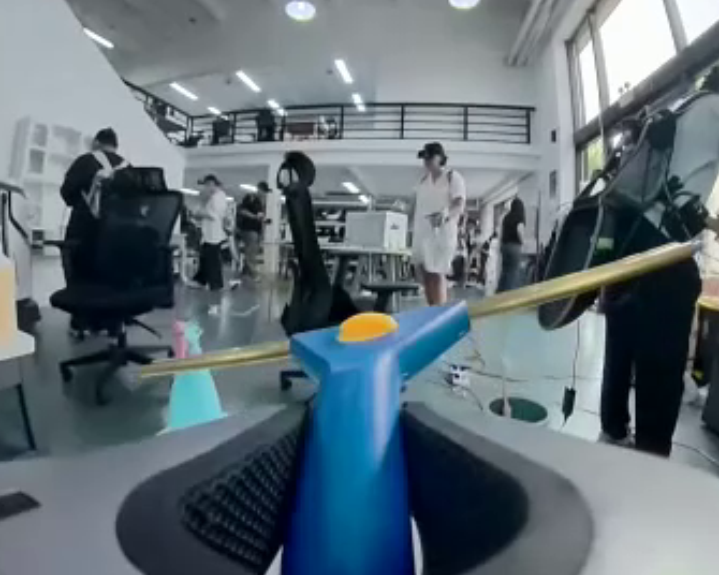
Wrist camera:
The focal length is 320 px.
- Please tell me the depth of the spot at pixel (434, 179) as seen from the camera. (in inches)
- About 102.3 in.
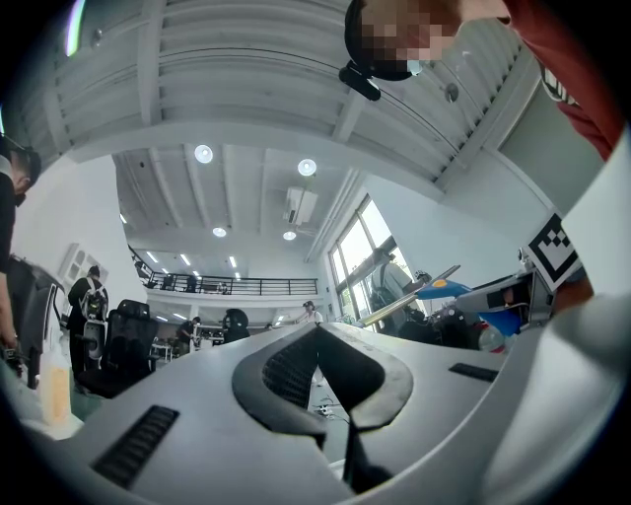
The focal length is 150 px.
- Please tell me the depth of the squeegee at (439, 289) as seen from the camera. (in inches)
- About 8.0 in.
